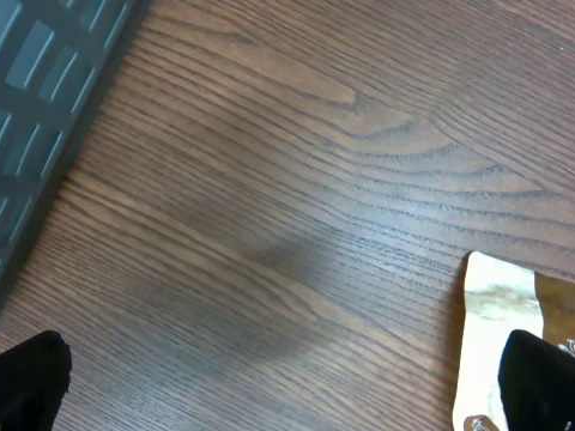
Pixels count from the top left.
Estimate depth: the spot at pixel (567,369).
(1) 147 millimeters
(2) 72 millimeters
Answer: 2
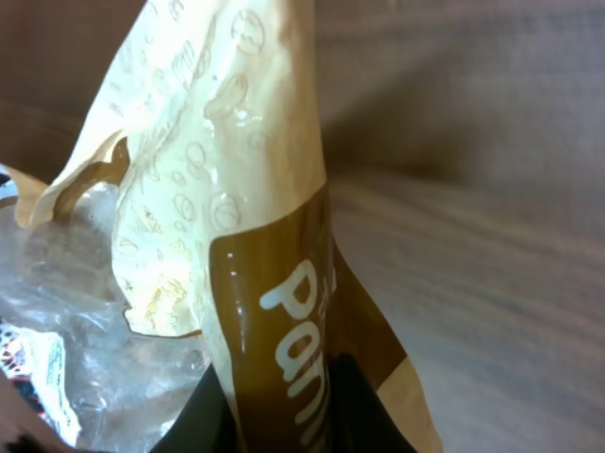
Estimate depth: the spot at pixel (565,287).
(1) 122 millimeters
(2) 82 millimeters
(3) 183 millimeters
(4) 274 millimeters
Answer: 3
